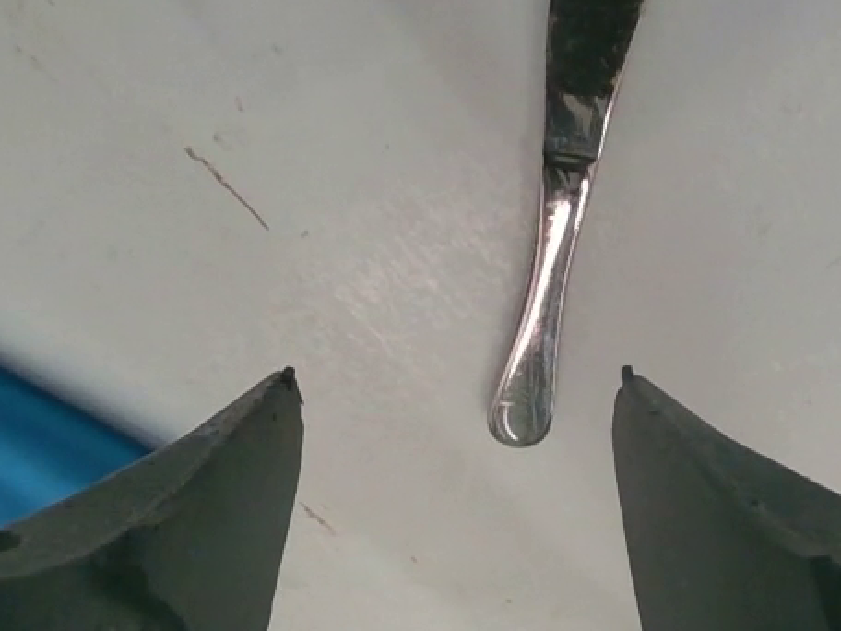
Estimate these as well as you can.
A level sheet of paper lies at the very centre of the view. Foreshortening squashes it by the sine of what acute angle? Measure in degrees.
43 deg
